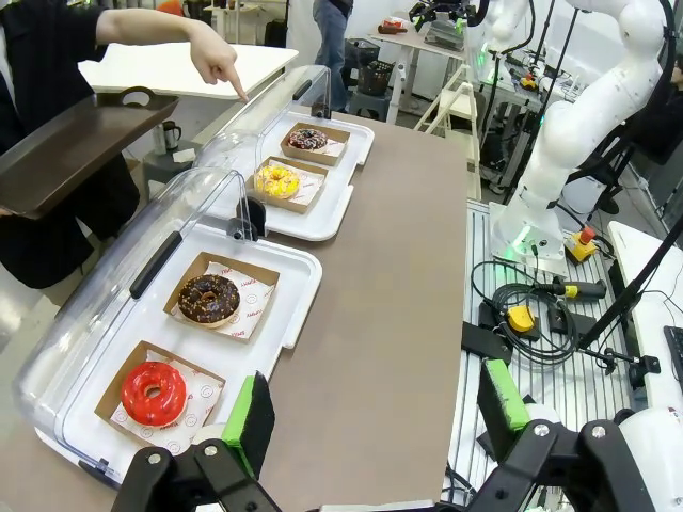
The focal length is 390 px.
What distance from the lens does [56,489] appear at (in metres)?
0.341

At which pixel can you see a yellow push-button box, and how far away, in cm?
(519,319), 77.8 cm

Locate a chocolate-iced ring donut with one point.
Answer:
(210,299)

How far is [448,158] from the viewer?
97.2cm

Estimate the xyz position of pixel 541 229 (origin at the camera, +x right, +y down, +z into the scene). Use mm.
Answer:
(522, -81, 910)

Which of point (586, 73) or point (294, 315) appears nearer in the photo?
point (294, 315)

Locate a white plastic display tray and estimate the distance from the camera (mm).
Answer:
[298,283], 623 mm

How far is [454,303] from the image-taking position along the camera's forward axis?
2.123 feet

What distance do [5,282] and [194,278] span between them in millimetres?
1869

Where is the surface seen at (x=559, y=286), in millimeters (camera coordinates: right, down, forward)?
(540, 62, 847)

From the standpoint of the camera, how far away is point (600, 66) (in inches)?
81.32

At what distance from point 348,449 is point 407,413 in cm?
9.9

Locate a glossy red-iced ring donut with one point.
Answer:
(152, 390)

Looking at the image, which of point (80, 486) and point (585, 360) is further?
point (585, 360)

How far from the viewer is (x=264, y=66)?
1.349 metres

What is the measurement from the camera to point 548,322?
819 millimetres

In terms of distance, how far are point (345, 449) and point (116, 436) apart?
0.298m

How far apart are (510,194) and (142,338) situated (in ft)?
7.849

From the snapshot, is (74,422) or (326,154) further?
(326,154)

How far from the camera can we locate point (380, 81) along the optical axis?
2.372 m

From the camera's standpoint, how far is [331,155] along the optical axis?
2.785 feet
